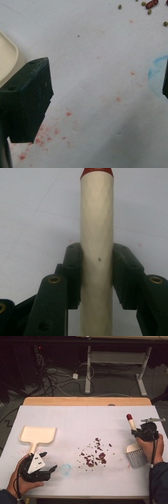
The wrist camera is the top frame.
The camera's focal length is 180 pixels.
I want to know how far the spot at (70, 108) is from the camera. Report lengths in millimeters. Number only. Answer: 160
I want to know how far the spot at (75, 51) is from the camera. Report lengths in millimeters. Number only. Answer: 196
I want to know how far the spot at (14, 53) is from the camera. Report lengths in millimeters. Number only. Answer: 212
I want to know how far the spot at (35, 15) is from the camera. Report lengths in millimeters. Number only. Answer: 256
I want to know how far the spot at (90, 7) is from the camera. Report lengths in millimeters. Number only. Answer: 231
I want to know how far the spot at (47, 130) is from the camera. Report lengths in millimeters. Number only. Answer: 155
